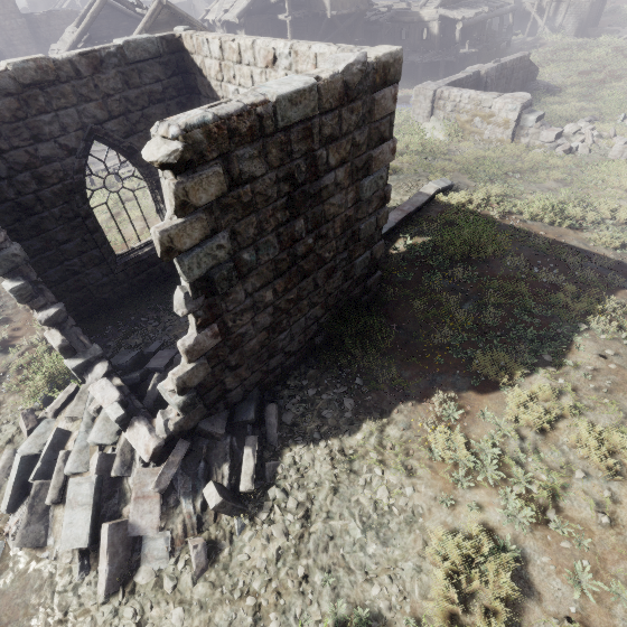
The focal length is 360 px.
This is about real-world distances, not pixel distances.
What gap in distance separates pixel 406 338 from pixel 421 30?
38117 mm

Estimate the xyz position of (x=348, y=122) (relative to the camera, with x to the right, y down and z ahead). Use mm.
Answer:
(507, -2782, 5242)

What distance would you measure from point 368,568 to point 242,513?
193 cm

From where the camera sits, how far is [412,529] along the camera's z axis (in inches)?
194

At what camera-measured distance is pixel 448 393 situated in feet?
20.7

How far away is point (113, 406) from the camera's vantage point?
550 cm

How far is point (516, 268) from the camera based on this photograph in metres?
8.40

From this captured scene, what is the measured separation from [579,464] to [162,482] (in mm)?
5801

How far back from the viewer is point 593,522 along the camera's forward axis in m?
4.38

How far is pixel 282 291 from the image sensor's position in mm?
5927

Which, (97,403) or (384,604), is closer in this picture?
(384,604)

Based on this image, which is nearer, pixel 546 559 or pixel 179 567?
pixel 546 559

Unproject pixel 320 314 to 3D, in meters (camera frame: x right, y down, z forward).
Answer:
(0.14, 0.01, 7.26)

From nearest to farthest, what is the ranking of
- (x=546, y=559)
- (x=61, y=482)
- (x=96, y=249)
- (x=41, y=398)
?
1. (x=546, y=559)
2. (x=61, y=482)
3. (x=41, y=398)
4. (x=96, y=249)

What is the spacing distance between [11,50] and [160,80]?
45.8 meters

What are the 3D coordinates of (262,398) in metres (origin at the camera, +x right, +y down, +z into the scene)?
(-1.00, 1.64, 6.94)

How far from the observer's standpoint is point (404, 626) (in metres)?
4.24

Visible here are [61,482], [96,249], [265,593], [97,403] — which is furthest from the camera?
[96,249]

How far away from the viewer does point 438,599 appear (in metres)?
4.12

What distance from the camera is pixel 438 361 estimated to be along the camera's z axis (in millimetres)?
6784

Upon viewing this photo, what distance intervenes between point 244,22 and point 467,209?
28.0 m

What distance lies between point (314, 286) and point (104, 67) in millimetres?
6274

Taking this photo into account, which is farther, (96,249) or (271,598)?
(96,249)
